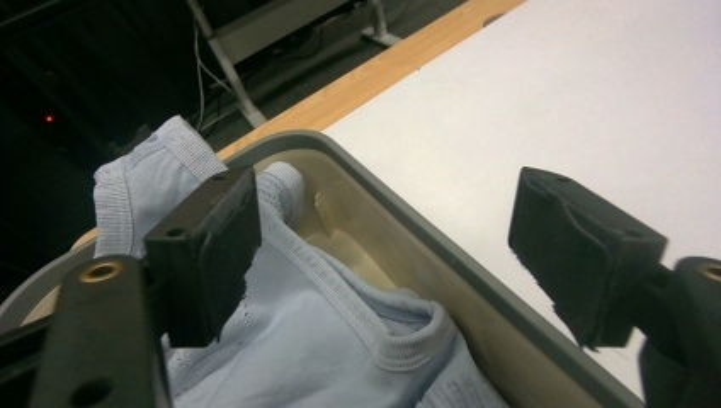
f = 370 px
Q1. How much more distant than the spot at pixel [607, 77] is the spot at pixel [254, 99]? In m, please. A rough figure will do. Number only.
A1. 1.48

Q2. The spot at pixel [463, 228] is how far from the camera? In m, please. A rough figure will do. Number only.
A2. 0.25

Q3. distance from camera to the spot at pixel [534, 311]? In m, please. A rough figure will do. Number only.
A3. 0.12

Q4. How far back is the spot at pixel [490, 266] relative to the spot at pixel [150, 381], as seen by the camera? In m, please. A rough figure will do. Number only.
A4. 0.18

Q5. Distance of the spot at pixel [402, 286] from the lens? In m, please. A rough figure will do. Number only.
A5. 0.22

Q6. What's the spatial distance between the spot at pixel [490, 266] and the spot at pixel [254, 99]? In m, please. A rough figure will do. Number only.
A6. 1.75

